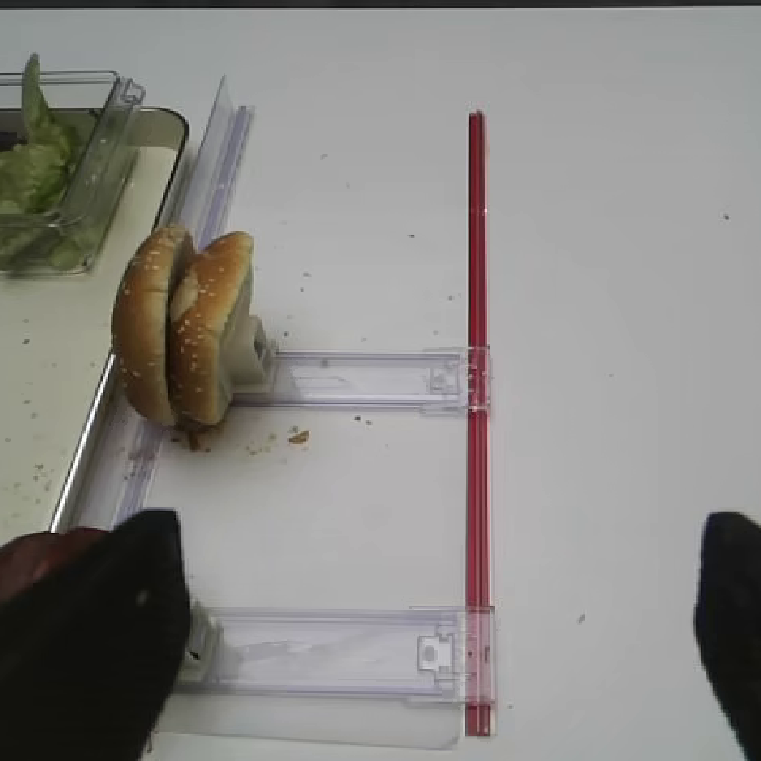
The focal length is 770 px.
Q: Is the gap between the fingertips and the red strip smaller than 100 millimetres?
[a] No
[b] Yes
A: a
